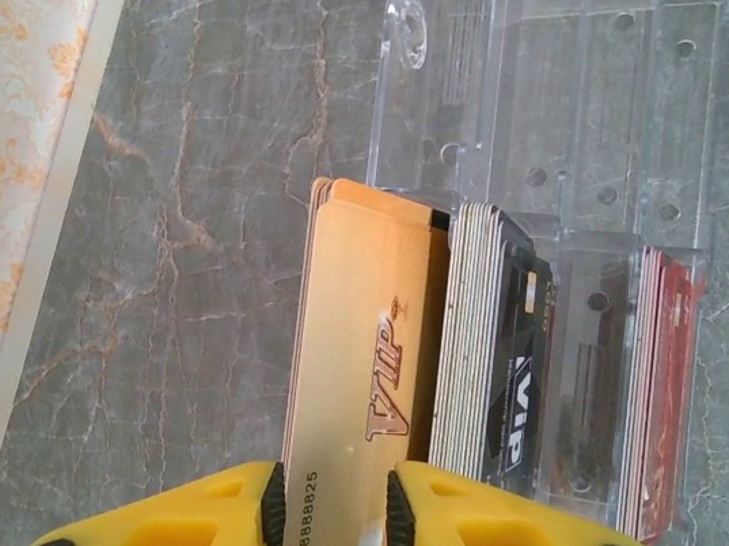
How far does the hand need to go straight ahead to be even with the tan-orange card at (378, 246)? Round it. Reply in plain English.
Projected onto the approach axis, the distance from the fingertips to the tan-orange card at (378, 246) comes to 4 cm.
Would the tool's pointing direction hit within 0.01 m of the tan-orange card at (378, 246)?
No.
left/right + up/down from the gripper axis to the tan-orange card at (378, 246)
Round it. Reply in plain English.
The sideways and vertical offset from the gripper's axis to the tan-orange card at (378, 246) is 1 cm to the right and 3 cm up.
